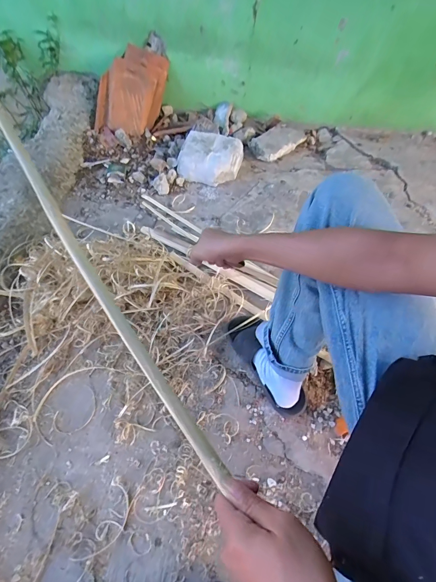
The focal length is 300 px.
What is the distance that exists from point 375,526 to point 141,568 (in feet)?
1.750

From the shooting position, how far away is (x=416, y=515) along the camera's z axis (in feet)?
0.834

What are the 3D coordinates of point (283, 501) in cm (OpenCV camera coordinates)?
(13.7, 44.2, 63.7)

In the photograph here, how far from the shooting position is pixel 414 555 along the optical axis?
0.246m

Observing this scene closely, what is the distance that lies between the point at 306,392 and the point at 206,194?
81.3 cm

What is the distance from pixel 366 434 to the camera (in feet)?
1.120

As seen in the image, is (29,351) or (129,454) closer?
(129,454)

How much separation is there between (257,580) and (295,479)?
1.627 feet

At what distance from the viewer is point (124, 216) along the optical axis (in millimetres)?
1117

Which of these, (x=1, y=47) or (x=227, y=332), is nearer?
(x=227, y=332)

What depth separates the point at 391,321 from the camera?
1.417 feet

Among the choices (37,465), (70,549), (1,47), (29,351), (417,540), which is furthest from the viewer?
(1,47)

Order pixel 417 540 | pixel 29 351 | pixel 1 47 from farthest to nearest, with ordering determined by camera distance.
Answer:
1. pixel 1 47
2. pixel 29 351
3. pixel 417 540

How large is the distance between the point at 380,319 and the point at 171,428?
0.532 m

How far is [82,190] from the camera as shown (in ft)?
3.914

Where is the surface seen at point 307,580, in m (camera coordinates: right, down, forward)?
(0.064, 0.206, 0.217)

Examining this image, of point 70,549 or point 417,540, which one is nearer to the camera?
point 417,540

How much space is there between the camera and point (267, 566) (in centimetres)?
22.8

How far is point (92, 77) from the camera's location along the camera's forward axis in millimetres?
1413

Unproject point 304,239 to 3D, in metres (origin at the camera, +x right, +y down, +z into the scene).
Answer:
(0.127, -0.075, 0.443)

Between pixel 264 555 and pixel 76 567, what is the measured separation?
57.6cm

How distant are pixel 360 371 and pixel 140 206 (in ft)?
3.200

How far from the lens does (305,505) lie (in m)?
0.634
